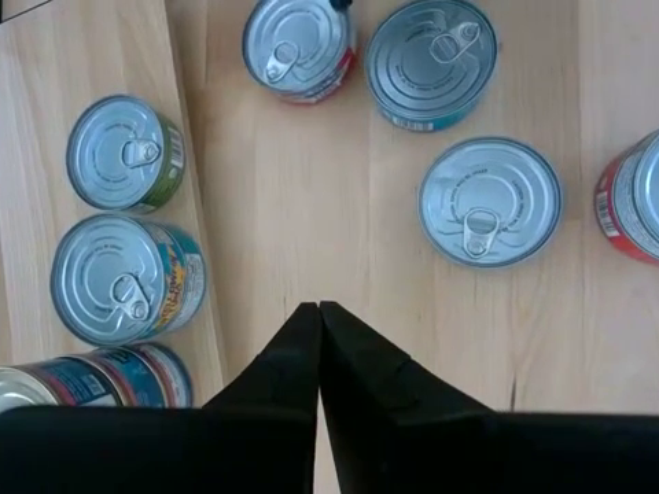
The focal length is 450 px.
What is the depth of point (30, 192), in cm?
38.5
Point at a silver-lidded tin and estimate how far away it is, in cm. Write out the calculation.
Position in the image: (125, 148)
Edge pixels: (67, 148), (185, 157)
Size in the image = sqrt((185 - 67)**2 + (157 - 148)**2) = 118 px
Real size ~ 9.0 cm
Distance = focal length * real size / size in the image = 450 * 9.0 / 118 = 34.3 cm
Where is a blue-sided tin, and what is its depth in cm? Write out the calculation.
Position in the image: (128, 273)
Edge pixels: (51, 280), (205, 280)
Size in the image = 205 - 51 = 154 px
Real size ~ 10.1 cm
Distance = focal length * real size / size in the image = 450 * 10.1 / 154 = 29.5 cm
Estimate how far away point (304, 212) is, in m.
0.36
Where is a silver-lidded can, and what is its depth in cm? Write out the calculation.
Position in the image: (434, 47)
Edge pixels: (365, 65), (494, 65)
Size in the image = 494 - 365 = 129 px
Real size ~ 8.4 cm
Distance = focal length * real size / size in the image = 450 * 8.4 / 129 = 29.3 cm
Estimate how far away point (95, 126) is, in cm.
33.1
